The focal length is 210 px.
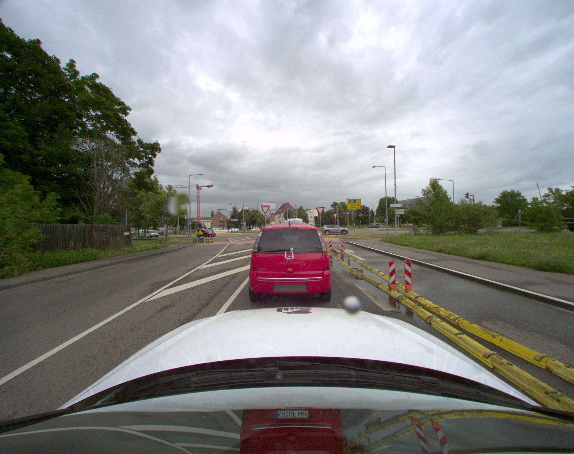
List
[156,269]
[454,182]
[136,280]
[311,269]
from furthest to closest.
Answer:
[454,182], [156,269], [136,280], [311,269]

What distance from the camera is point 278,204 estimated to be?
77.3ft

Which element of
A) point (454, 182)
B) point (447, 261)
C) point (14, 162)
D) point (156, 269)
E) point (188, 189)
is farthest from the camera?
point (454, 182)

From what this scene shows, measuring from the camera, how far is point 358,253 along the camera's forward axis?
11.9 m

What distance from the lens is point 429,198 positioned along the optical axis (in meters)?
22.7

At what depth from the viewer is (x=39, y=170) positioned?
13.1 metres

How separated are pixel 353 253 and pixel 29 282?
13141mm

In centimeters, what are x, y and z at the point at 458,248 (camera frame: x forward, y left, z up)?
(992, -776, -103)

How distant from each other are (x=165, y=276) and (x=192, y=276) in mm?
1185

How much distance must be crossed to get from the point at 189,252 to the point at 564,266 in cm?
1835

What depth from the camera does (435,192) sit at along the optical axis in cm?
2248

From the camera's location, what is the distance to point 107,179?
48.7ft

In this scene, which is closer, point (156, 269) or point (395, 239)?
point (156, 269)

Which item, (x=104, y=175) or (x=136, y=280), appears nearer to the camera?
(x=136, y=280)

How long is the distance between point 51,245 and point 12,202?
2.28 meters

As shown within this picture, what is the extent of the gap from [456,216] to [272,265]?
25.3 m

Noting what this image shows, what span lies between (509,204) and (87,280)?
10133 cm

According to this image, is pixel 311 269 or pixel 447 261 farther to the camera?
pixel 447 261

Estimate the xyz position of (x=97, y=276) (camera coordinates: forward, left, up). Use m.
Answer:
(8.05, 7.25, -1.86)

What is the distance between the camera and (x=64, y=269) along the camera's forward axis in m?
9.32

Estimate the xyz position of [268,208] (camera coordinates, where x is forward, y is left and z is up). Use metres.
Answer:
(19.25, 2.04, 1.49)

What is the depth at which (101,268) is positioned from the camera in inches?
390

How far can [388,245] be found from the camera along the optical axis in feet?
48.2
